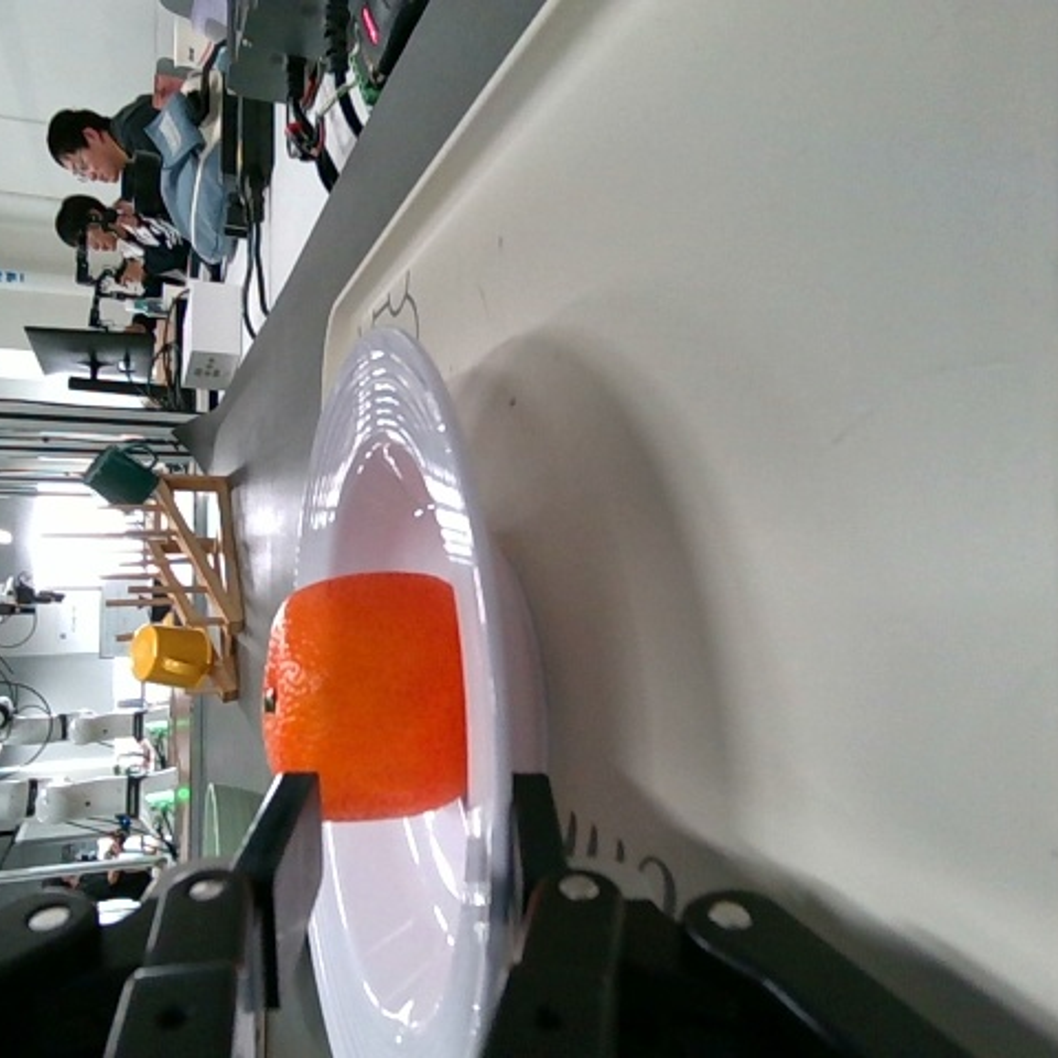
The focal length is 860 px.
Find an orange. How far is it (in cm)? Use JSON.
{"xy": [362, 684], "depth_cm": 20.9}
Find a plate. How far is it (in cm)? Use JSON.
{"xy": [415, 891], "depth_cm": 25.6}
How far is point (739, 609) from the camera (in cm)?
13.9
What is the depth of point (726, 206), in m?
0.147
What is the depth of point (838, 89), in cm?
12.2
